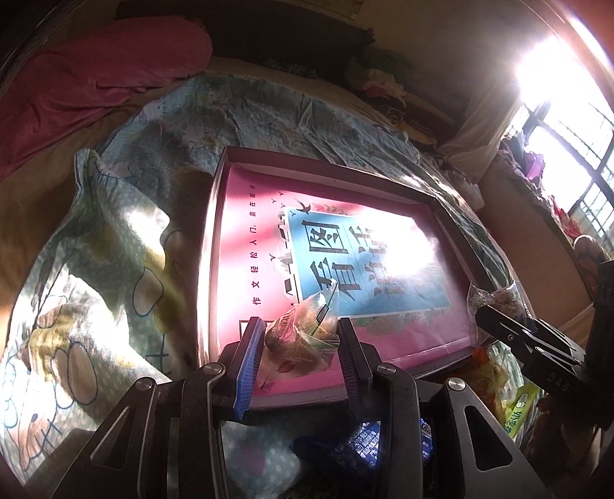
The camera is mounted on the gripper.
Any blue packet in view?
yes
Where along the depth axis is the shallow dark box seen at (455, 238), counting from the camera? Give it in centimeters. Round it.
28 cm
